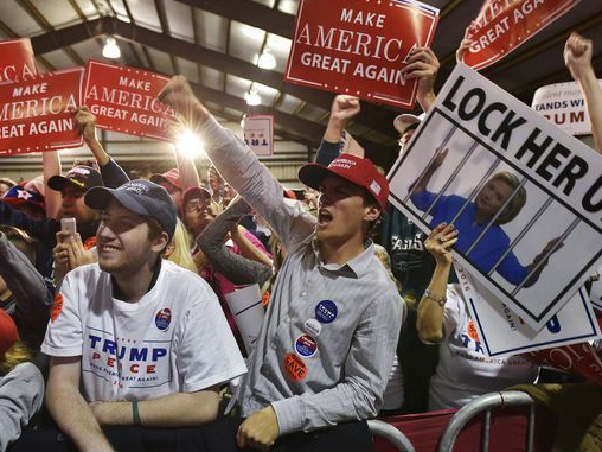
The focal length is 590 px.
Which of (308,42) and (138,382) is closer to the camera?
(138,382)

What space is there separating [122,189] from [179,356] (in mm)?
641

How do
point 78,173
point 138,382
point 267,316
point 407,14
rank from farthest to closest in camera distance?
point 78,173 > point 407,14 > point 267,316 > point 138,382

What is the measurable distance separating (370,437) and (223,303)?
1734mm

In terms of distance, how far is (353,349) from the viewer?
7.01 ft

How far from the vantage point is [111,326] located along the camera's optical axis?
6.61 feet

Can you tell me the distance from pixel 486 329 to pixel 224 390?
1.13 meters

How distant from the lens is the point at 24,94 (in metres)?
4.72

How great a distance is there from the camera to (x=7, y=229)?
307cm

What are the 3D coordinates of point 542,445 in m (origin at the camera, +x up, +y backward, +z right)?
(-0.88, -2.34, 0.96)

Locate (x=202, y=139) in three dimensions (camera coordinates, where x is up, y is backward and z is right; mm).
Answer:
(365, -2466, -418)

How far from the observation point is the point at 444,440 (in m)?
2.18

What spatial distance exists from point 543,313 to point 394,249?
1380 mm

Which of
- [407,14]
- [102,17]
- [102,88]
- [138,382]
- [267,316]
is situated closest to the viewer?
[138,382]

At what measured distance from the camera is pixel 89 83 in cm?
561

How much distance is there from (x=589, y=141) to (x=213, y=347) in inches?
510

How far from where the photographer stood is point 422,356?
286 cm

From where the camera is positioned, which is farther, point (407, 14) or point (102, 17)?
point (102, 17)

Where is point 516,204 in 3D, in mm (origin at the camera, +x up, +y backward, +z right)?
(79, -2164, 792)

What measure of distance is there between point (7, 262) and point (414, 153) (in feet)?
5.84

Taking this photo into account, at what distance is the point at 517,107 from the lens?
6.99 ft

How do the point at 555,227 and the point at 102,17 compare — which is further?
the point at 102,17

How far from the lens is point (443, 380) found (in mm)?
2659
